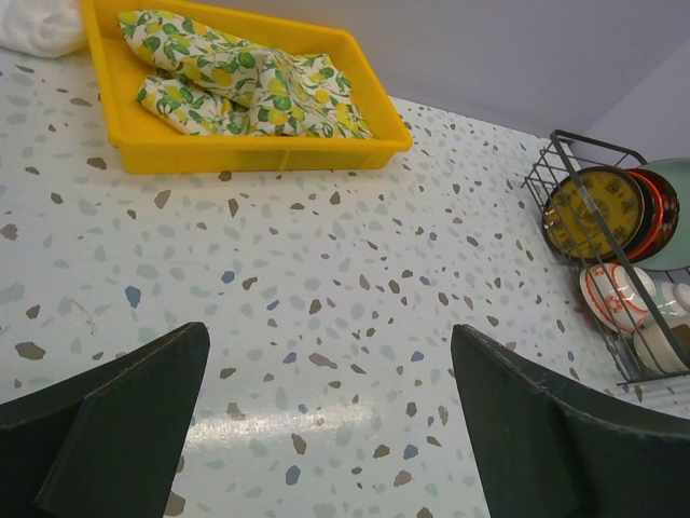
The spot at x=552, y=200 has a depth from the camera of 70 centimeters.
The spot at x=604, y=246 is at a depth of 63 centimeters.
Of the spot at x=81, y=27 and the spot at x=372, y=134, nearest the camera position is the spot at x=81, y=27.
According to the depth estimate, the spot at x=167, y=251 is 41 centimeters from the camera.
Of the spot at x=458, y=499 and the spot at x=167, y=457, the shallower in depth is the spot at x=167, y=457.
